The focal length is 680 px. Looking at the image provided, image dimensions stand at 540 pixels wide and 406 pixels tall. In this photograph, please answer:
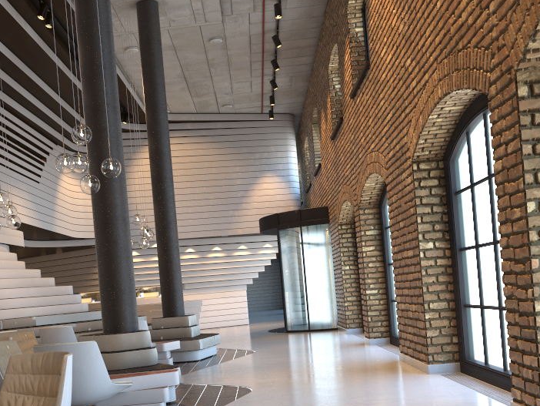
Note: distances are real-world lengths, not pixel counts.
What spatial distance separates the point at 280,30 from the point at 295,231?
14.1ft

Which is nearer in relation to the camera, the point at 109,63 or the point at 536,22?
the point at 536,22

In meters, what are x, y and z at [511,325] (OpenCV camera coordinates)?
(1.65, 0.84, 4.72)

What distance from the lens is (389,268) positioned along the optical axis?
1078 cm

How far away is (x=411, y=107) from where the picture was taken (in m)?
7.24

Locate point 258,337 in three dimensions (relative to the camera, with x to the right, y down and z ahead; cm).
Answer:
(-25, 296, 1489)

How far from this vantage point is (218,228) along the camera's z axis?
19.6 meters

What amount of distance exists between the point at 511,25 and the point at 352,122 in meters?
6.60

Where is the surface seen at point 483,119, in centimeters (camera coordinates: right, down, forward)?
(183, -70, 618)

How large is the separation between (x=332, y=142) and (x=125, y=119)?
6654 millimetres

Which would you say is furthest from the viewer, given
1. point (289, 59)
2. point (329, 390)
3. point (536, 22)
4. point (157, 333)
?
point (289, 59)

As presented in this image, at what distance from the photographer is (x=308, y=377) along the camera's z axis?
7.51 metres

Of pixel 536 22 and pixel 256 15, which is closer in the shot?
pixel 536 22

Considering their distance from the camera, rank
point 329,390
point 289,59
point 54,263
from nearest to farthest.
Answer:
point 329,390 < point 289,59 < point 54,263

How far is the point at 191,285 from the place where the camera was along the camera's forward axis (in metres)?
20.4

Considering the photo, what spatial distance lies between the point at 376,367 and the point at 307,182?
13.1 meters

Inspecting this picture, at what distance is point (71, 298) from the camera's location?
12.6m

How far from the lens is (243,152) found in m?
20.1

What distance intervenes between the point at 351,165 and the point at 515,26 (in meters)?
7.18

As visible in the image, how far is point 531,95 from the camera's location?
177 inches

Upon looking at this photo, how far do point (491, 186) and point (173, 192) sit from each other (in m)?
6.45

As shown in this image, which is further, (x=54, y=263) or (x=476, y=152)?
(x=54, y=263)

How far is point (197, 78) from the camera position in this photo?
16581 millimetres
